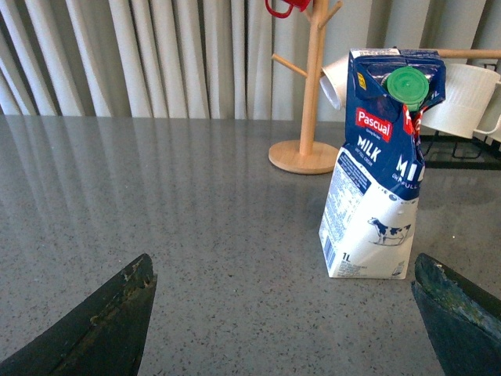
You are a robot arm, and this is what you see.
Q: Would the gripper still be short of the milk after advancing 10 inches in the direction it points?
[A] No
[B] Yes
A: [A]
Q: Should the hand be moved left or right to match up with the milk?
[A] right
[B] left
A: [A]
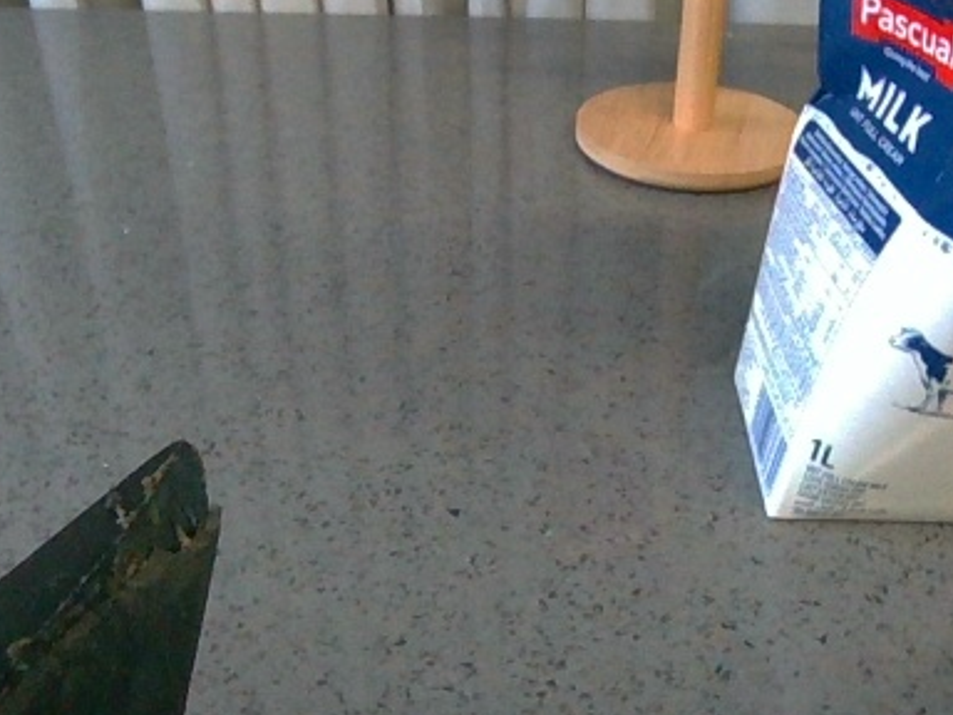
Q: Would the gripper still be short of the milk after advancing 2.8 inches in the direction it points?
[A] Yes
[B] No
A: [A]
Q: Should the hand be moved left or right to match up with the milk?
[A] left
[B] right
A: [B]
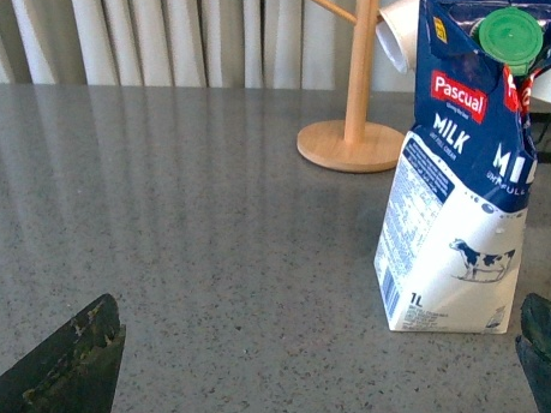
Q: Would the gripper still be short of the milk after advancing 3 inches in the direction it points?
[A] Yes
[B] No
A: [A]
Q: Should the hand be moved left or right to match up with the milk?
[A] right
[B] left
A: [A]
